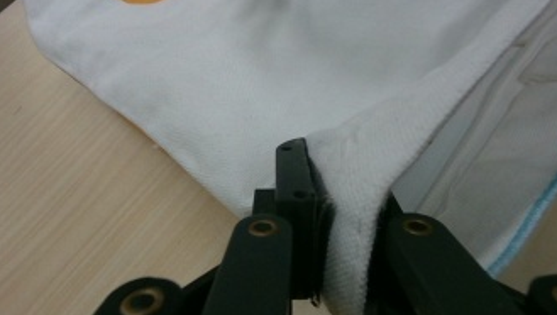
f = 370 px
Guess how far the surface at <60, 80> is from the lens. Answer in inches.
About 11.4 in
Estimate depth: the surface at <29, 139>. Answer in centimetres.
About 26.5 cm
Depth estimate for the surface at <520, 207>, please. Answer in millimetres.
About 108 mm
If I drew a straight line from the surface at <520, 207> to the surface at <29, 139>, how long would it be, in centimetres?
About 29.7 cm
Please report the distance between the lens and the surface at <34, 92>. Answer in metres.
About 0.294 m
